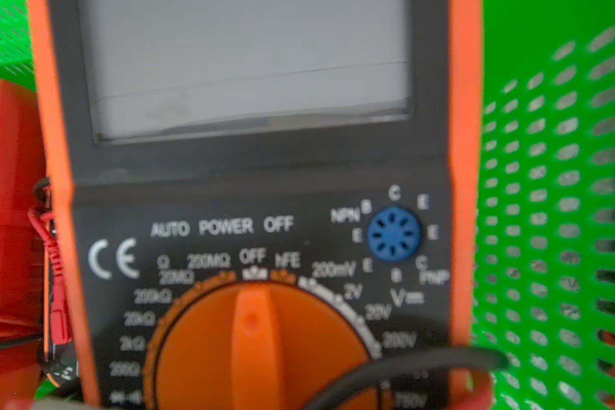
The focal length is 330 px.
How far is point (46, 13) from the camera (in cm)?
6.4
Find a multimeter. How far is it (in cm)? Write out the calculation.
Location: (258, 62)
Opposite edges: (51, 182), (477, 182)
Size in pixels = 477 − 51 = 426 px
Real size ≈ 8.0 cm
Distance = focal length × real size ÷ size in pixels = 330 × 8.0 ÷ 426 = 6.2 cm
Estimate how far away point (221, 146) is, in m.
0.063
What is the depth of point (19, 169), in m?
0.176
